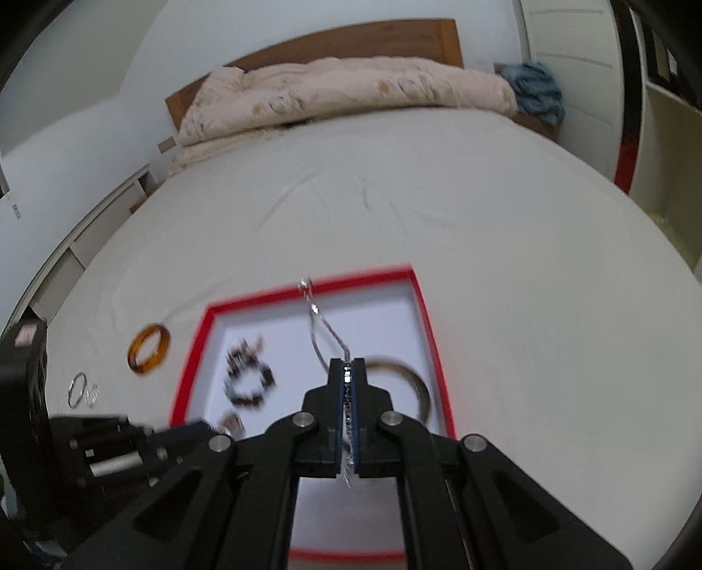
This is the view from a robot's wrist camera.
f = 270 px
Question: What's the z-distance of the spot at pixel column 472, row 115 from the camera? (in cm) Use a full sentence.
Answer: The spot at pixel column 472, row 115 lies at roughly 75.5 cm from the camera.

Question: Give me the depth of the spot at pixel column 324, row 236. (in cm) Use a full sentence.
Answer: The camera depth at the spot at pixel column 324, row 236 is 34.9 cm.

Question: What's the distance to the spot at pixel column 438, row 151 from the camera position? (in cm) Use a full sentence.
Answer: From where the picture was taken, the spot at pixel column 438, row 151 is about 50.8 cm away.

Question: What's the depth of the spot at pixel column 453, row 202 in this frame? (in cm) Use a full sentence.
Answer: The spot at pixel column 453, row 202 is at a depth of 34.9 cm.

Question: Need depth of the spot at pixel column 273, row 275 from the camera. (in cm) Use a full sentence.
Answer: The range from the camera to the spot at pixel column 273, row 275 is 31.7 cm.

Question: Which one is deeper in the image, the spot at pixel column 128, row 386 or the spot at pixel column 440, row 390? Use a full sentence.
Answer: Of the spot at pixel column 440, row 390 and the spot at pixel column 128, row 386, the more remote from the camera is the spot at pixel column 128, row 386.

